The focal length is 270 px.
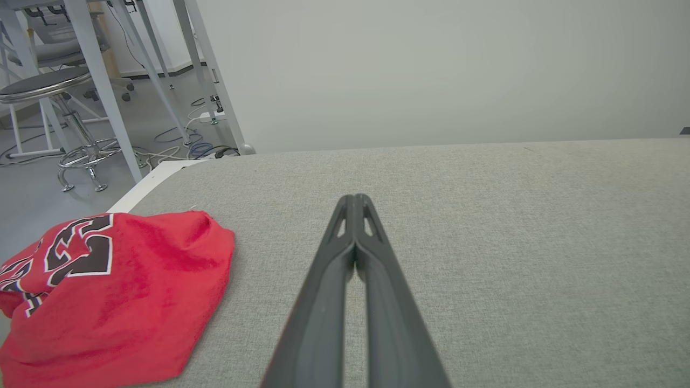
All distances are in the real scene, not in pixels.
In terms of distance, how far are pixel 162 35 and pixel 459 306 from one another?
318.3 cm

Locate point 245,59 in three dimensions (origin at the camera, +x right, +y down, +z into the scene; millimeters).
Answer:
(-232, -299, 617)

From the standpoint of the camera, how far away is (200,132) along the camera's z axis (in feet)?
4.890

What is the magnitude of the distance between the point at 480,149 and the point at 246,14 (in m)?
0.547

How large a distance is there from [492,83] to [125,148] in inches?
47.72

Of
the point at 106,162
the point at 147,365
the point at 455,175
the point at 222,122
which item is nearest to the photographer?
the point at 147,365

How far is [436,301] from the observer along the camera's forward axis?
0.227 m

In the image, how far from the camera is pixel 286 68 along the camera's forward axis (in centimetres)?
62.0

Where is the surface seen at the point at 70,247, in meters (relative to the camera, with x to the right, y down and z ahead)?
(-0.264, 0.061, 0.242)

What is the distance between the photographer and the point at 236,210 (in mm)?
347

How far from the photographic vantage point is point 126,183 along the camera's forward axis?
3.632ft

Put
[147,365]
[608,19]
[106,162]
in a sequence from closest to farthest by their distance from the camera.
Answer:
[147,365] → [608,19] → [106,162]

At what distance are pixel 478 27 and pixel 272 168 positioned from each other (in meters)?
0.495

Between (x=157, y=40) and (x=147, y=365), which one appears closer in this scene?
(x=147, y=365)

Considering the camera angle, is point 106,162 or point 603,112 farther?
point 106,162

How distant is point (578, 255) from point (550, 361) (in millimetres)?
115

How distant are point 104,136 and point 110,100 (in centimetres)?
96.5

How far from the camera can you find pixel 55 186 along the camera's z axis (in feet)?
3.715

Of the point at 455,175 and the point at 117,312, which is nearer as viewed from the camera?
the point at 117,312

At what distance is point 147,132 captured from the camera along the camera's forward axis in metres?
1.555

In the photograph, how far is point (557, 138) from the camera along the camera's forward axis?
0.644 m

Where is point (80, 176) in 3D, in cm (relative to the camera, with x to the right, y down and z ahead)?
(-122.7, -4.0, 117.9)

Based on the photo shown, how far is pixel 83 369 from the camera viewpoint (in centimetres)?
19.6
